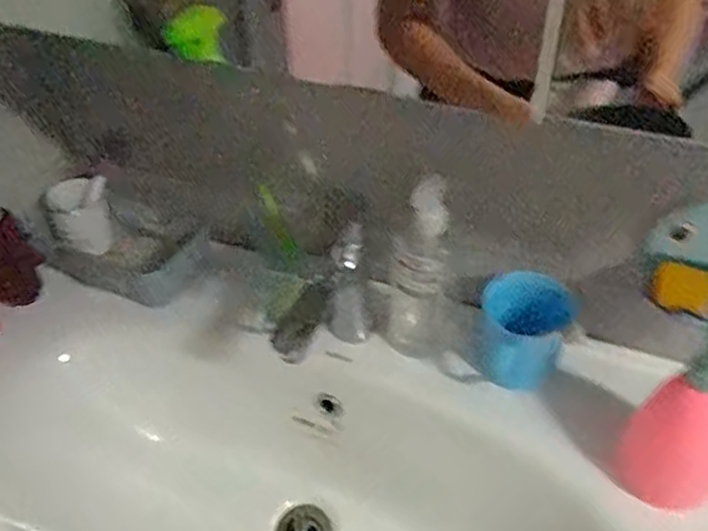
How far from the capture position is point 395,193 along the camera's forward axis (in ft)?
2.072

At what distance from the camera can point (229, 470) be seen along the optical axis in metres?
0.813

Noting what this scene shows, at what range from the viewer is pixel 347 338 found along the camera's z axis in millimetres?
739

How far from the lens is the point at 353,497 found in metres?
0.769

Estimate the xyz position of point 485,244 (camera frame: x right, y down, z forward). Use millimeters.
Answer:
(129, -20, 693)

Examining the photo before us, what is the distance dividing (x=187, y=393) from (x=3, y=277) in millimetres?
231

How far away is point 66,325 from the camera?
2.558 feet

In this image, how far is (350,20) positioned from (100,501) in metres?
1.054

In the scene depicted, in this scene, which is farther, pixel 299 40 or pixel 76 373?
pixel 299 40

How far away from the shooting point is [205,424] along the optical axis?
809 mm

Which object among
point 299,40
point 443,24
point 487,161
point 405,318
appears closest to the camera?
point 487,161

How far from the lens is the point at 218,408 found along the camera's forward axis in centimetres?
80.5

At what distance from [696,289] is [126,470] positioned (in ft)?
2.058

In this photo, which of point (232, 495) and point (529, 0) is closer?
point (232, 495)

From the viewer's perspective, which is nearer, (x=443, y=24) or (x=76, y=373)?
(x=76, y=373)

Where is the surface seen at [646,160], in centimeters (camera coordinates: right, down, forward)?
(28.9, -10.4, 69.6)

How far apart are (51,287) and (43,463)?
0.194m

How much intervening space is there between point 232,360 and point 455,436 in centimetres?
26.2

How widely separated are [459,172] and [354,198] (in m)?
0.099

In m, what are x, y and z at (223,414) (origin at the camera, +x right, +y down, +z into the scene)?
(-0.149, 0.170, 0.804)

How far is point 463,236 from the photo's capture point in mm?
677

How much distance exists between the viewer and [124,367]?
0.790 meters

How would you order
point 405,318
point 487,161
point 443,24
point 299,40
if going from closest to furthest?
1. point 487,161
2. point 405,318
3. point 443,24
4. point 299,40
